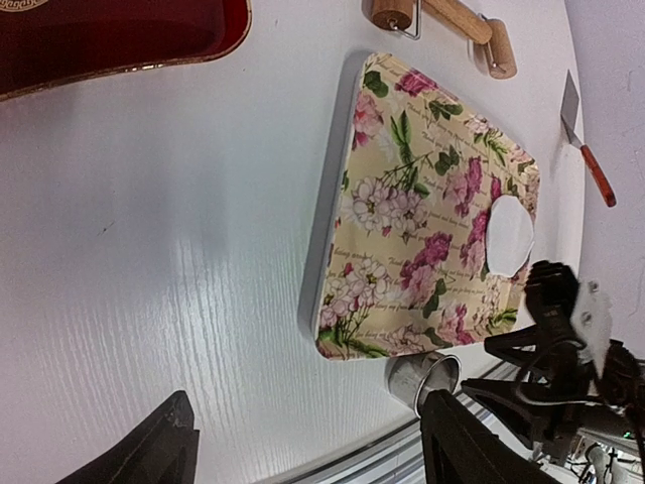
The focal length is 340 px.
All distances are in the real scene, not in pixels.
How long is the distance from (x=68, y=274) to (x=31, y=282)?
0.070 feet

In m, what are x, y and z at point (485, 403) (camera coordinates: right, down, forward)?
(0.133, 0.130, 0.222)

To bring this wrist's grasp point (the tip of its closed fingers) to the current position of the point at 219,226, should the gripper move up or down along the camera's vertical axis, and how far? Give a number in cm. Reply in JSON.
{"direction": "up", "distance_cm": 5.7}

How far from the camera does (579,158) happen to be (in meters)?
0.506

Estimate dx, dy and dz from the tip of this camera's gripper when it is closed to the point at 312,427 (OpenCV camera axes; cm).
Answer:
(-0.1, 9.3, 14.0)

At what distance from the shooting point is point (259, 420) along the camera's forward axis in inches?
8.21

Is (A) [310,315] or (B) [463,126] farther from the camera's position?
(B) [463,126]

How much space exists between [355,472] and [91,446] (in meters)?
0.215

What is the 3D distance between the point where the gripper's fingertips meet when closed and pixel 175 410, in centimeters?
4.0

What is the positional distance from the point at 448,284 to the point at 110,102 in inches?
11.46

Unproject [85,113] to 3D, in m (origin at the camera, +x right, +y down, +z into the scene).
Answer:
(-0.112, -0.060, 0.136)

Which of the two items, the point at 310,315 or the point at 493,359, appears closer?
the point at 310,315

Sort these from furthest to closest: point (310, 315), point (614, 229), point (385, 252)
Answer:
1. point (614, 229)
2. point (385, 252)
3. point (310, 315)

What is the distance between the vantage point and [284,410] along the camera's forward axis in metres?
0.219

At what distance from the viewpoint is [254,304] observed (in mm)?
197

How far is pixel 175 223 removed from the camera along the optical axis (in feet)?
0.552

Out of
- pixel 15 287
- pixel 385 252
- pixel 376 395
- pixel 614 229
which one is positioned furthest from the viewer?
pixel 614 229

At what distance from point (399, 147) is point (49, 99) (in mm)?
224

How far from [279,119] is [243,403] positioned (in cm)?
17.8

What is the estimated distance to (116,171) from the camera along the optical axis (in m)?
0.149

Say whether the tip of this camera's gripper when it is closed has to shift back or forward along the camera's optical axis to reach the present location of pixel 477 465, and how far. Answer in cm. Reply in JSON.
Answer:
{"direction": "back", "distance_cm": 3.5}

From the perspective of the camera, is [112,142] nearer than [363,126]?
Yes

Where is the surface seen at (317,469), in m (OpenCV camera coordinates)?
(0.003, 0.195, 0.242)

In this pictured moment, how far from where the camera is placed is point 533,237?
1.176 feet

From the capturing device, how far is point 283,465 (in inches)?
8.82

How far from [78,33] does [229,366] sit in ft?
0.668

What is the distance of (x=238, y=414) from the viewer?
20.0cm
